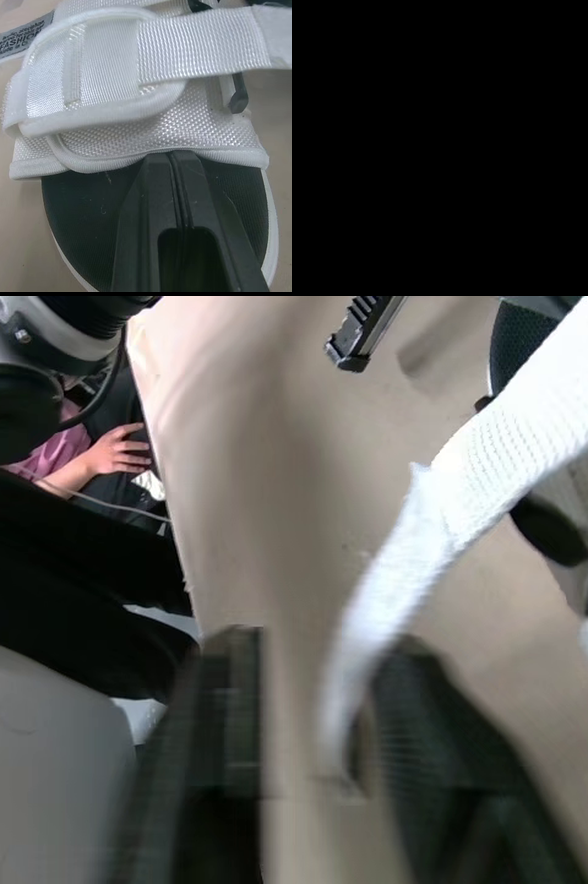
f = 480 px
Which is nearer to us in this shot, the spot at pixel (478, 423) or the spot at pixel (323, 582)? The spot at pixel (478, 423)
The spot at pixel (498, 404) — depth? Approx. 65 mm
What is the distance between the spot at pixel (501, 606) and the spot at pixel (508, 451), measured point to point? Approx. 68 mm
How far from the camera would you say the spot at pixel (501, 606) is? Approx. 123 mm
